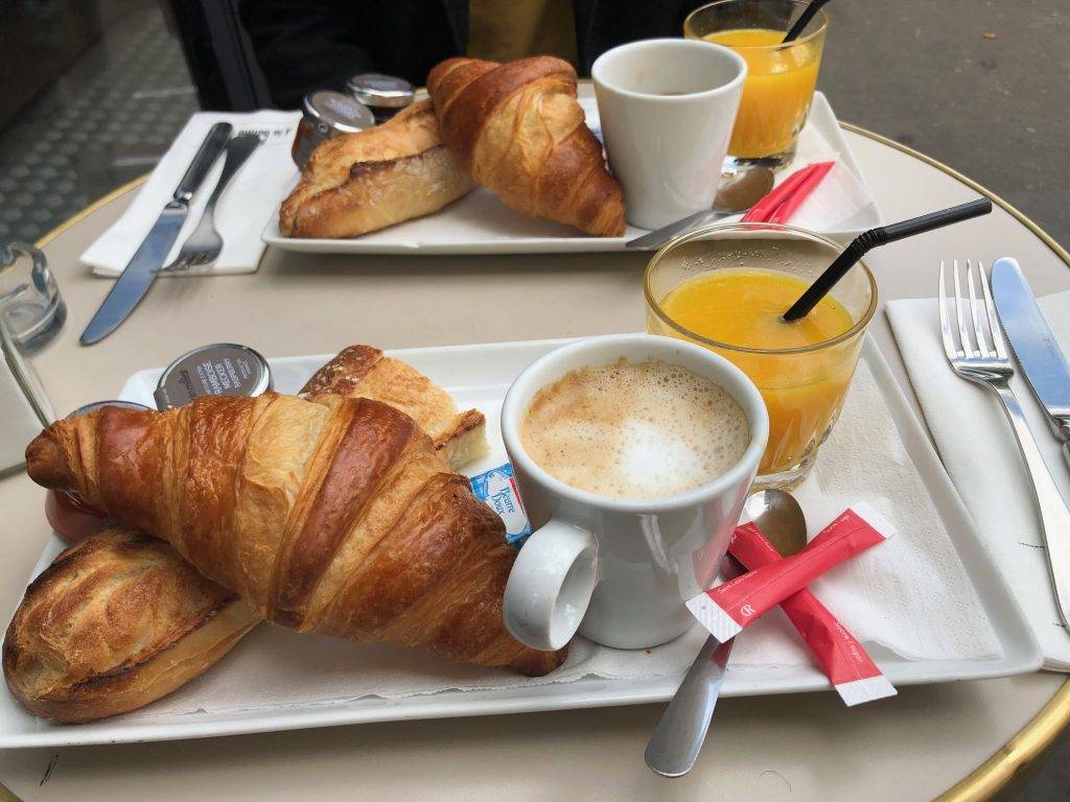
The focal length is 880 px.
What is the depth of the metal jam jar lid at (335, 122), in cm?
50.6
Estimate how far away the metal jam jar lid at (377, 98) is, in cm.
54.3
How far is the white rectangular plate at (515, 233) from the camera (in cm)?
46.1
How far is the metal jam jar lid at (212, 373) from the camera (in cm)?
35.3
